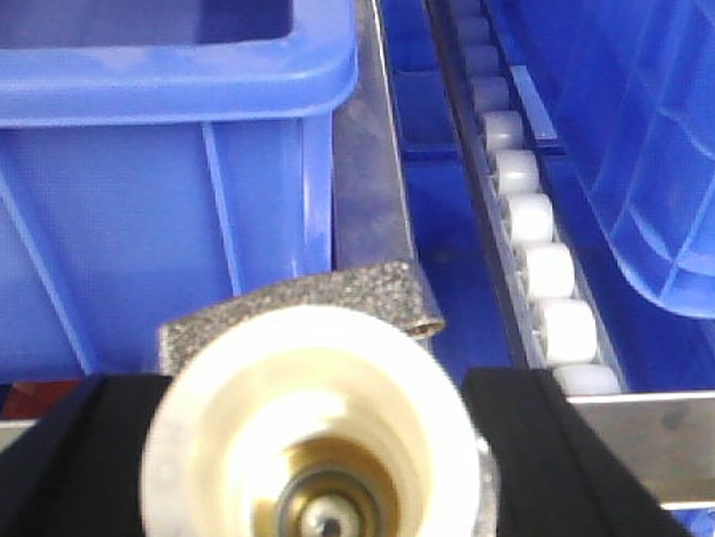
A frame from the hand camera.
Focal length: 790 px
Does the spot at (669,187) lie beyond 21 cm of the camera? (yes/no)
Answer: yes
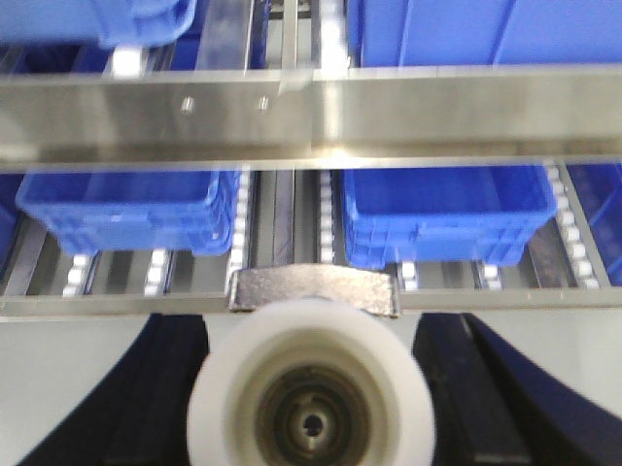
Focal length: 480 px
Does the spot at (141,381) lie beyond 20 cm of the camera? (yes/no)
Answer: no
